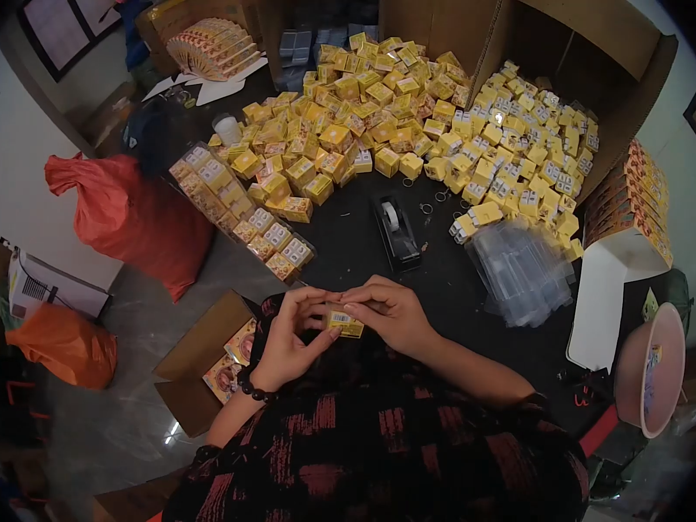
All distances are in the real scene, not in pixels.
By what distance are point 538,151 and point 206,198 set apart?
0.70 meters

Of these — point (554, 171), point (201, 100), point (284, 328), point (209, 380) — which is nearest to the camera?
point (284, 328)

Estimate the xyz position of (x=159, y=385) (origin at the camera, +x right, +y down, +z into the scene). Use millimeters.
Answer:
(-590, 394, 619)

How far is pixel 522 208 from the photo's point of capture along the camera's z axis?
48.2 centimetres

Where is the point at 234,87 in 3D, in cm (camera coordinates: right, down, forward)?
(-40.9, -63.7, 76.2)

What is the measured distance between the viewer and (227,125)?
1.804ft

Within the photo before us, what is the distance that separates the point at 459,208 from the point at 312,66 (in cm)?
62.0

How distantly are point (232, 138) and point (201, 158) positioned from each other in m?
0.20

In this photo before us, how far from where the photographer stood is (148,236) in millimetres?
771

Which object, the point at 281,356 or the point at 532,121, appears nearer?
the point at 281,356

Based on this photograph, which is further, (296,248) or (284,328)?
(296,248)

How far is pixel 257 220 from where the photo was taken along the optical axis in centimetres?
51.5

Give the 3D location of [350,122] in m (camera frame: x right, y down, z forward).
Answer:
(0.006, -0.276, 0.484)

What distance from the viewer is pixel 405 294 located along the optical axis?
1.038 ft

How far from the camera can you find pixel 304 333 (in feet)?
1.24

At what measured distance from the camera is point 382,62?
0.49 metres

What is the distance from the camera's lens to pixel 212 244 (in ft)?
3.88

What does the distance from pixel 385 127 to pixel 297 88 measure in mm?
342

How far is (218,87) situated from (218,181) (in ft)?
2.27

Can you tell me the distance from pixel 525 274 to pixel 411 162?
0.34 metres

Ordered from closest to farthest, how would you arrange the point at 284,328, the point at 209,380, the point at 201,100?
the point at 284,328, the point at 201,100, the point at 209,380

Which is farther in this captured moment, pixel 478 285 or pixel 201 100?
pixel 201 100

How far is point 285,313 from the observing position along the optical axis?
1.005 ft
